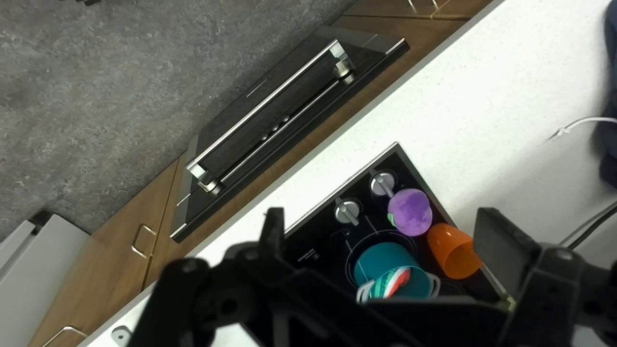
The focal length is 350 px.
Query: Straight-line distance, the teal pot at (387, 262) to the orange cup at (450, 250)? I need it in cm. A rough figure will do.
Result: Approximately 10 centimetres.
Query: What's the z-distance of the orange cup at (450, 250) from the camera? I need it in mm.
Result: Approximately 568 millimetres.
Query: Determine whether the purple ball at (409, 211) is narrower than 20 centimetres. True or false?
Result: True.
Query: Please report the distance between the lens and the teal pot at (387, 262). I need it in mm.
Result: Approximately 571 millimetres.
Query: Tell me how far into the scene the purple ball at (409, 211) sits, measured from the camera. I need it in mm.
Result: Approximately 542 millimetres.
